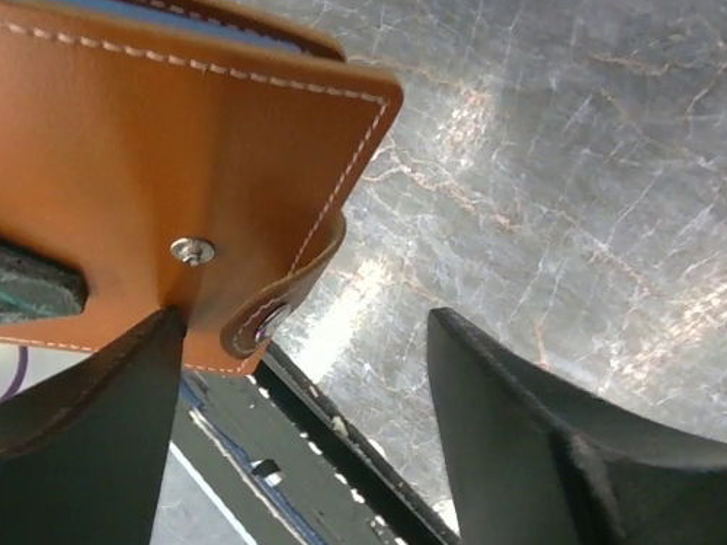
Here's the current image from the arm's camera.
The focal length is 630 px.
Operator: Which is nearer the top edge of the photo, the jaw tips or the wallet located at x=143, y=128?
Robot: The wallet located at x=143, y=128.
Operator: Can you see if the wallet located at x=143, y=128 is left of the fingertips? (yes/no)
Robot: Yes.
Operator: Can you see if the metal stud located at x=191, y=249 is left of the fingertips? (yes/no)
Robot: Yes.
